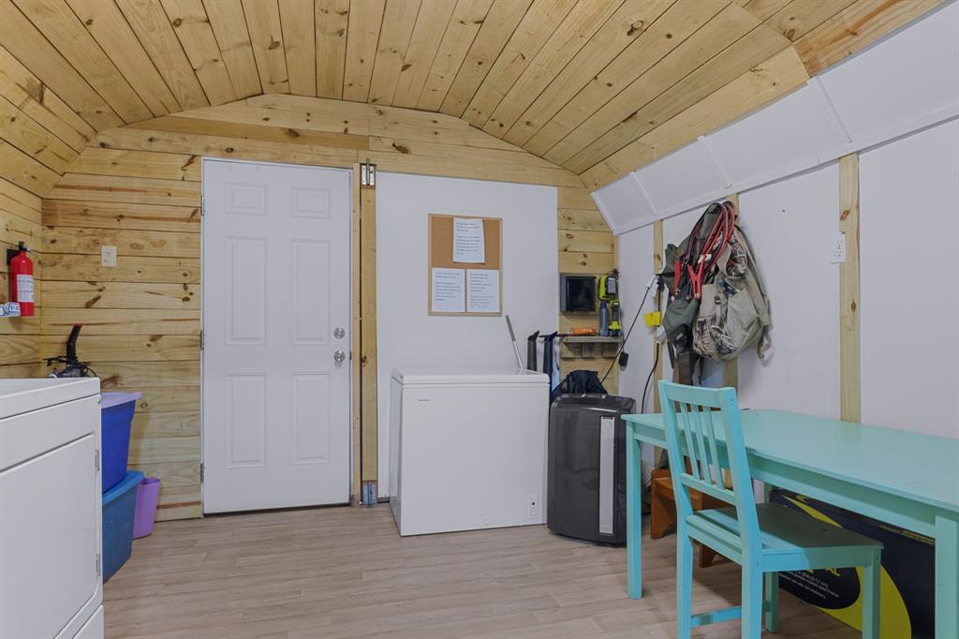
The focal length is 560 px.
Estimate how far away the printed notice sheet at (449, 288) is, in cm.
353.3
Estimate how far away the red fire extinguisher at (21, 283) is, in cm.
262.9
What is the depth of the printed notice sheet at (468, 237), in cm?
358.2
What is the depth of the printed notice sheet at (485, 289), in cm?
359.0
